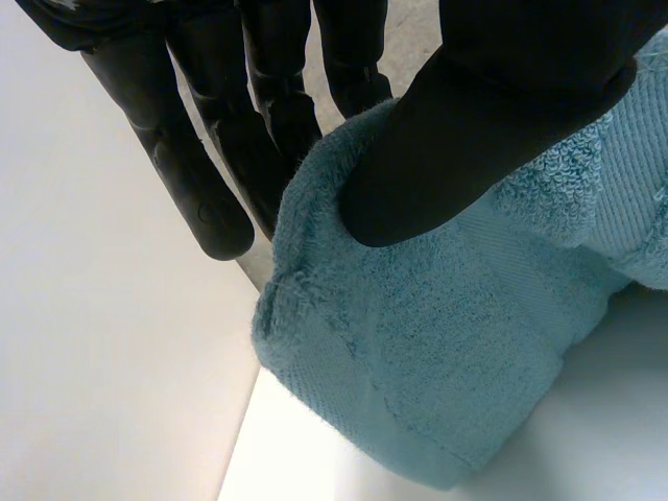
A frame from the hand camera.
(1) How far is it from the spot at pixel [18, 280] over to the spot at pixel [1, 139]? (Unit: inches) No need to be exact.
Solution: 6 inches
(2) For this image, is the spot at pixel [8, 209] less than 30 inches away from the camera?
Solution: yes
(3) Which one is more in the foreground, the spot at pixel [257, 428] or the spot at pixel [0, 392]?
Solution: the spot at pixel [0, 392]
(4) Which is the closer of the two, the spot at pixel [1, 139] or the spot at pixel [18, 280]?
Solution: the spot at pixel [18, 280]
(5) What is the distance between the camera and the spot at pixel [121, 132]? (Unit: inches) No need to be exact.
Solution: 21 inches
